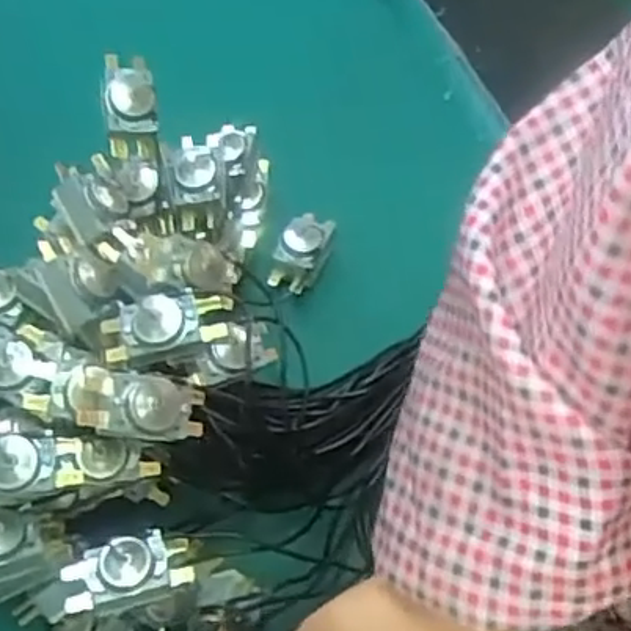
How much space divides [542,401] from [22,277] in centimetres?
29.3

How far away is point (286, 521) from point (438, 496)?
0.130 meters

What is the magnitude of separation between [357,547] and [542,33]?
141.9 centimetres

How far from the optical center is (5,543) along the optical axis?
0.411m

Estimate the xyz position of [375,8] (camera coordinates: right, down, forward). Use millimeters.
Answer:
(47, -239, 680)

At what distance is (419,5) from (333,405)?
0.324m

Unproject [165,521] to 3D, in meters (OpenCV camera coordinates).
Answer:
(-0.080, 0.110, 0.480)

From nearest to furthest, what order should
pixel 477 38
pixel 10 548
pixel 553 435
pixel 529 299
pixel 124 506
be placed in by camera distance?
pixel 553 435 < pixel 529 299 < pixel 10 548 < pixel 124 506 < pixel 477 38

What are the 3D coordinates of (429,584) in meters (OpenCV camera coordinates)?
(0.046, 0.109, 0.366)

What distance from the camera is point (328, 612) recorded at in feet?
1.304

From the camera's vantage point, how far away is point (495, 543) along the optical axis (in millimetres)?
353

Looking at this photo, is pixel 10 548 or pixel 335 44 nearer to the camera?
pixel 10 548

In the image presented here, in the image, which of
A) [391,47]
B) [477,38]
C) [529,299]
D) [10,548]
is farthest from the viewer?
[477,38]

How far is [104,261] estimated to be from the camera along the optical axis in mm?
466

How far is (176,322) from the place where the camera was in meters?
0.431

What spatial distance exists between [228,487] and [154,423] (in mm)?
90

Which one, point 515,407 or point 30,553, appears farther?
point 30,553

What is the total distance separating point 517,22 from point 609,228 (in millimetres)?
1540

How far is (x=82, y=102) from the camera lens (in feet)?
2.739

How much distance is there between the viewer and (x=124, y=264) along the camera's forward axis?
1.495 ft

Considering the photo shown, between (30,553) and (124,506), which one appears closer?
(30,553)

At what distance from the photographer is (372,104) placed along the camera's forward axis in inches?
28.78

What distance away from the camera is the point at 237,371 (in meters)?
0.444
